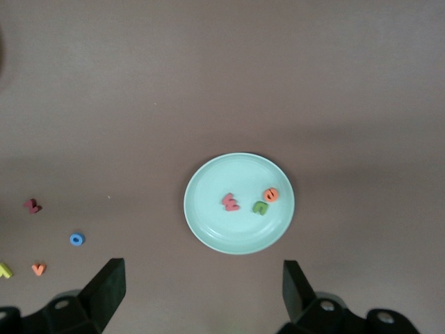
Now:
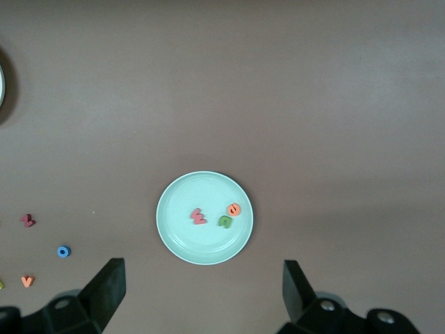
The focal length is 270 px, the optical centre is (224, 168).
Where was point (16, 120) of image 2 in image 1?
[5, 87]
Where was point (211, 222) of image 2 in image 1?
[244, 208]
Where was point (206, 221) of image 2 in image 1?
[240, 207]
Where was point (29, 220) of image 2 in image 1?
[34, 206]
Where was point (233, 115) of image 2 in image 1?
[276, 84]
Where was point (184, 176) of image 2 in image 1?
[215, 159]
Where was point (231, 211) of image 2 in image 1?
[268, 196]
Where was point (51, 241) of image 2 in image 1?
[62, 228]
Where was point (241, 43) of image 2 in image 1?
out of view
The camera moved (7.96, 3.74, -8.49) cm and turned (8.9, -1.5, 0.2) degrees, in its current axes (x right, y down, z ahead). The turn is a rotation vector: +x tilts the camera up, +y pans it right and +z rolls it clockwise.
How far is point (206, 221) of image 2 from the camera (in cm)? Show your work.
In image 1: (240, 207)
Lens distortion: small
Without the rotation = (240, 207) rotated by (-8.9, 1.5, -0.2) degrees = (248, 251)
Disparity in x = 248 - 206 = 42 px
Pixels from centre = 248 - 224 = 24 px
Depth = (focal length × move right - pixels from centre × move ahead) / disparity = (270 × 7.96 - 24 × (-8.49)) / 42 = (2149.2 - (-203.76)) / 42 = 2352.96 / 42 = 56.0 cm
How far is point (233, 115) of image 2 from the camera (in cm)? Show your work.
In image 1: (276, 84)
Lens distortion: small
Without the rotation = (276, 84) rotated by (-8.9, 1.5, -0.2) degrees = (281, 128)
Disparity in x = 281 - 233 = 48 px
Pixels from centre = 281 - 224 = 57 px
Depth = (focal length × move right - pixels from centre × move ahead) / disparity = (270 × 7.96 - 57 × (-8.49)) / 48 = (2149.2 - (-483.93)) / 48 = 2633.13 / 48 = 54.9 cm
